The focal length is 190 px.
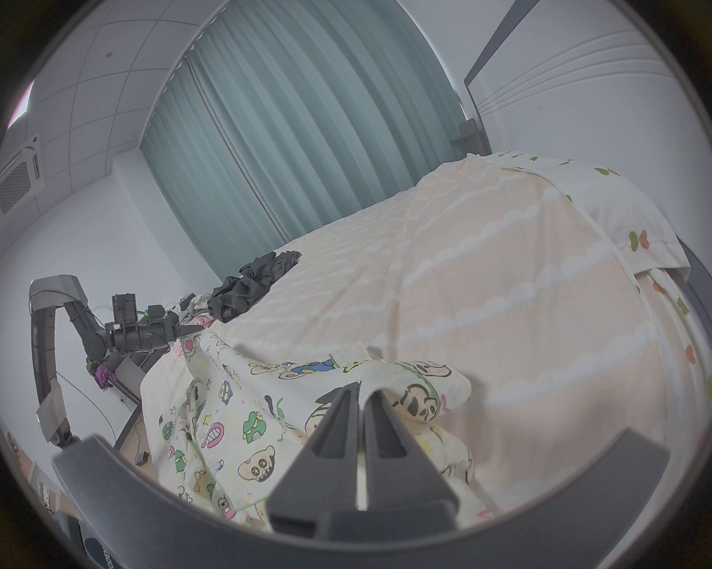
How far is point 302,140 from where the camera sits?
120.5 cm

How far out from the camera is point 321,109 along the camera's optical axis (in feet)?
3.41

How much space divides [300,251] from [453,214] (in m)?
0.88

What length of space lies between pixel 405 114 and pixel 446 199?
1263mm

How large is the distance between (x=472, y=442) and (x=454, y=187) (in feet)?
1.14

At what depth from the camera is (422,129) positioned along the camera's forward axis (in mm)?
1047

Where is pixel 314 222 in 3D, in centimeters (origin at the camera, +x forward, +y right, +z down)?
(159.5, -35.8, -54.3)

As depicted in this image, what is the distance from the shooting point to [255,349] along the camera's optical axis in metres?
0.38

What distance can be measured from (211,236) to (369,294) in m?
2.60

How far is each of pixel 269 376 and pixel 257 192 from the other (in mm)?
1878

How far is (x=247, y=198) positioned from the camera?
1.60 metres

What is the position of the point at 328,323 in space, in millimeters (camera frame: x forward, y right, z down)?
(322, -47, 67)

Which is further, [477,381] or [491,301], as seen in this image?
[491,301]

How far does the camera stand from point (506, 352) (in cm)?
12.5

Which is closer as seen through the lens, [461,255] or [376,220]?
[461,255]

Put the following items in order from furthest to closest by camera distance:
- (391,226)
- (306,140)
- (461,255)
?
(306,140) → (391,226) → (461,255)

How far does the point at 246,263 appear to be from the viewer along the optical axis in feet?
7.00

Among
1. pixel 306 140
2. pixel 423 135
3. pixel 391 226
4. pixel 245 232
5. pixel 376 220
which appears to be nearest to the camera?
pixel 391 226

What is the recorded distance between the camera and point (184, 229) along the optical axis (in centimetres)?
210.8

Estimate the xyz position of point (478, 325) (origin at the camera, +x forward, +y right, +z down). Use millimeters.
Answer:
(153, 110, 36)

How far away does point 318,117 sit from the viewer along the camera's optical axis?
108.3 cm

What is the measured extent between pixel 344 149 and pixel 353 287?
126.5 centimetres

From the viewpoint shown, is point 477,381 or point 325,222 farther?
point 325,222
